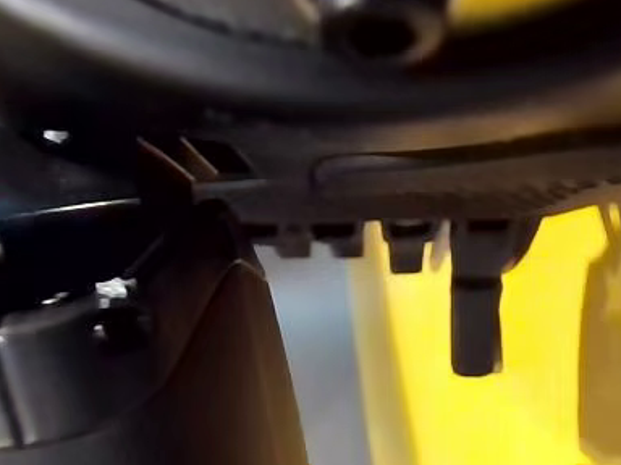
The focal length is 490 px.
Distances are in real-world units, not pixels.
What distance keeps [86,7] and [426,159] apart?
0.147 ft

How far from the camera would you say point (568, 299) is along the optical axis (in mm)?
135

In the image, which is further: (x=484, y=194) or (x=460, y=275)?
(x=460, y=275)

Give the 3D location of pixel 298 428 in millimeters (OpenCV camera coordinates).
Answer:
(-2, 39, 94)

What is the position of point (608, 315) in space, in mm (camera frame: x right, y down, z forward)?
(77, 22, 122)

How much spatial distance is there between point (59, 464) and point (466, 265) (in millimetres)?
94

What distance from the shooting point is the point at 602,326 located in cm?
12.4

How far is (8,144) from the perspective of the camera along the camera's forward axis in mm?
70

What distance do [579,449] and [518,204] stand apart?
0.308 feet

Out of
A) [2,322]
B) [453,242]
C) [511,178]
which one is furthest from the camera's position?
[453,242]

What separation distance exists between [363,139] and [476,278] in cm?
7.0

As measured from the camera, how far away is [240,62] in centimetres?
6.0

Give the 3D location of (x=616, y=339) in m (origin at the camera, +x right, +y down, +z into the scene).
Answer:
(0.078, 0.027, 0.120)

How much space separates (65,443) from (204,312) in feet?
0.069

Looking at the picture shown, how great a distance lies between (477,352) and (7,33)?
12.4cm

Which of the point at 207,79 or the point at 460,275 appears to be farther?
the point at 460,275

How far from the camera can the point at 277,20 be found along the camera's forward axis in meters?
0.059

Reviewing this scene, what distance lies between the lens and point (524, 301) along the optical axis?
6.00 inches

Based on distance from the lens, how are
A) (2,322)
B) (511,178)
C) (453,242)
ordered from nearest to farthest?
(2,322) → (511,178) → (453,242)

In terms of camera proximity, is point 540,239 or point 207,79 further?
point 540,239

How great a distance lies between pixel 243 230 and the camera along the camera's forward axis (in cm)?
8.2

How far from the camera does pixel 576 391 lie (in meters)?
0.132

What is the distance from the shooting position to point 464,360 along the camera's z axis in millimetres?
136
